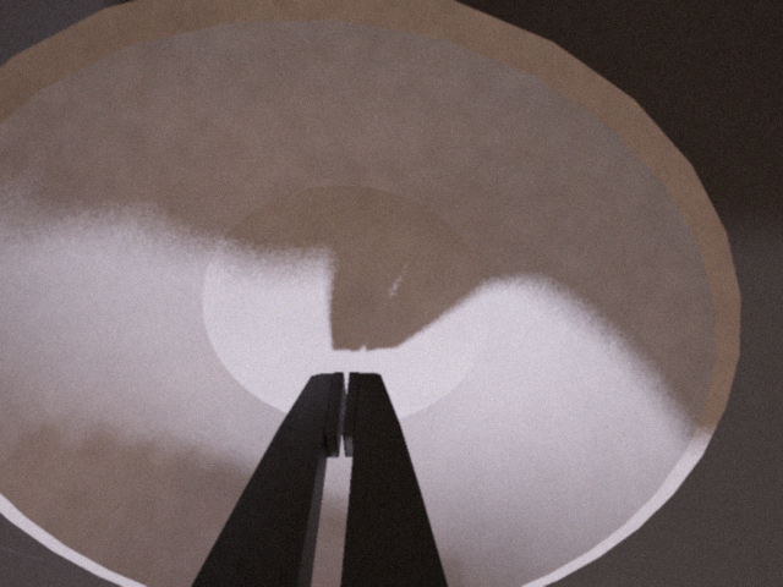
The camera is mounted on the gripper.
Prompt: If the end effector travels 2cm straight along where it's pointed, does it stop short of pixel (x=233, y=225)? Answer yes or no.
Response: No.

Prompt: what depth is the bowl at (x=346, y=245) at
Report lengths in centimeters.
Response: 8.3

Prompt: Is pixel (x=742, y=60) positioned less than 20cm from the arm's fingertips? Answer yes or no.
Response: Yes.

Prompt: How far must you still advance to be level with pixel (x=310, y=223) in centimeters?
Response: 1.0

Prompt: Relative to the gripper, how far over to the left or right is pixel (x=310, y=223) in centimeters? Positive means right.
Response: -0.6

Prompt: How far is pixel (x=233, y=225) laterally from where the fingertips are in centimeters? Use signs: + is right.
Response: -2.0

